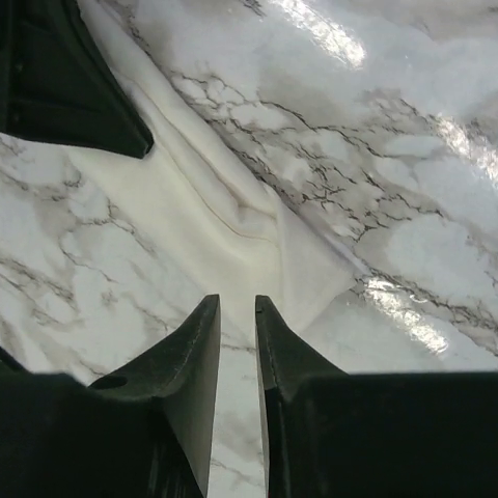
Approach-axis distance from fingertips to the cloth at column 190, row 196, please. 12.4 centimeters
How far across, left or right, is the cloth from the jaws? left 3.6 centimeters
